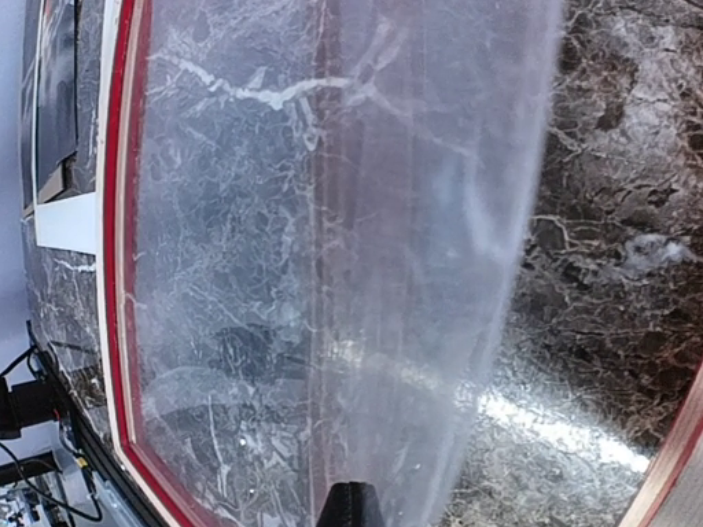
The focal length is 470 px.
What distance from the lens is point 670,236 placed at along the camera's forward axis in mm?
90

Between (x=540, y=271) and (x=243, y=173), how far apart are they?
0.418 feet

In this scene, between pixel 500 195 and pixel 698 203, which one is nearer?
pixel 698 203

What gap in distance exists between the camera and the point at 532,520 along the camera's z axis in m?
0.122

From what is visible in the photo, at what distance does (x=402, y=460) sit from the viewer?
15.2cm

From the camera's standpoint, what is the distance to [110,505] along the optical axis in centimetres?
46.8

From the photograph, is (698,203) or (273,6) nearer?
(698,203)

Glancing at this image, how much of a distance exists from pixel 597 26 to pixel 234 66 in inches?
5.88

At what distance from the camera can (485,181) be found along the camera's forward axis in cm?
12.1

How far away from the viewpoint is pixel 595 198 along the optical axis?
102 millimetres

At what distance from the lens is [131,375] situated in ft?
1.030

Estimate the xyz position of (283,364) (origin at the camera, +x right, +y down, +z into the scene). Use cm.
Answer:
(-2.8, 4.2, 19.0)

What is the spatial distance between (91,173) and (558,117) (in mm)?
346

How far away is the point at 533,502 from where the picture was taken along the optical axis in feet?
0.398

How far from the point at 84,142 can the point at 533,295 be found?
0.368m

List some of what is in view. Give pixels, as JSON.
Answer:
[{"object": "clear sheet", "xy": [346, 206]}]

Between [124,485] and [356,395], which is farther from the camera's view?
[124,485]

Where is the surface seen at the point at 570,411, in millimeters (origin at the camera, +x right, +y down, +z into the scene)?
(58, 39, 112)
